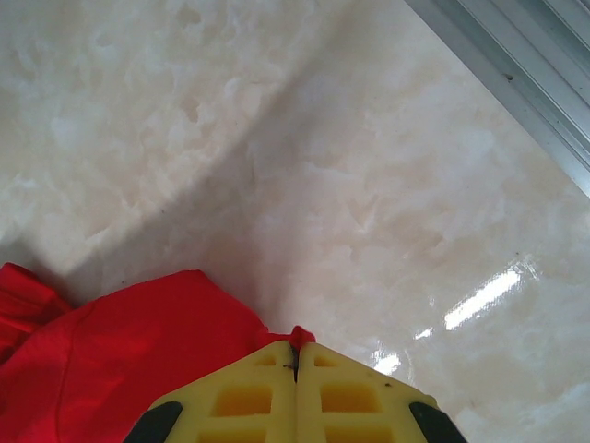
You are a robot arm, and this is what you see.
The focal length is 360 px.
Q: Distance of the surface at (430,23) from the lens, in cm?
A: ~17.3 centimeters
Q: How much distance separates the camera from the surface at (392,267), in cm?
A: ~20.3 centimeters
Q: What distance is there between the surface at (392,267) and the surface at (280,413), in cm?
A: ~15.4 centimeters
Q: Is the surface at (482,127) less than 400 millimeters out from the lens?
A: yes
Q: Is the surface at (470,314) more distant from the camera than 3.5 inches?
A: yes
